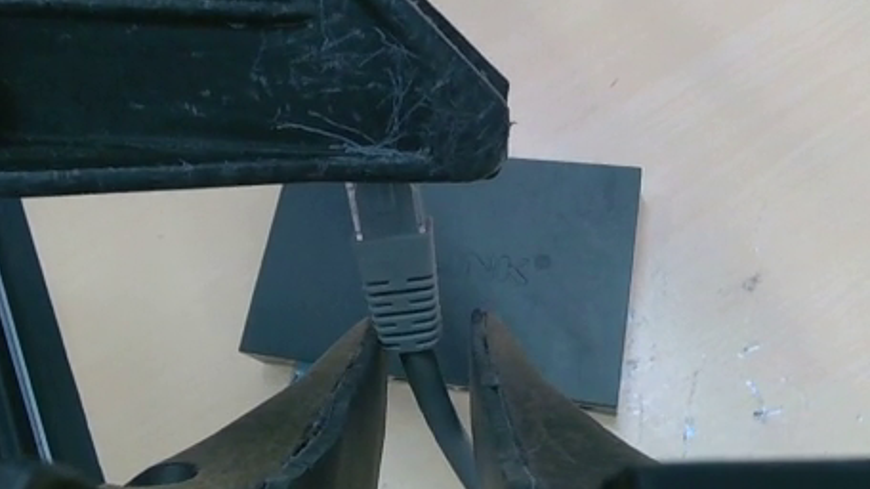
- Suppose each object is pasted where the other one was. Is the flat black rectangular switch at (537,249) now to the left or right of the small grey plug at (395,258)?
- Left.
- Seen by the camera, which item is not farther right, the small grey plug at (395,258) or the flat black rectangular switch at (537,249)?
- The small grey plug.
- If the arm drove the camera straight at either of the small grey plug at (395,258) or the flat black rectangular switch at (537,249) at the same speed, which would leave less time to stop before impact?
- The small grey plug.
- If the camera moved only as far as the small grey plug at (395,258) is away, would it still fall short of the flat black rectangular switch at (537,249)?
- Yes.
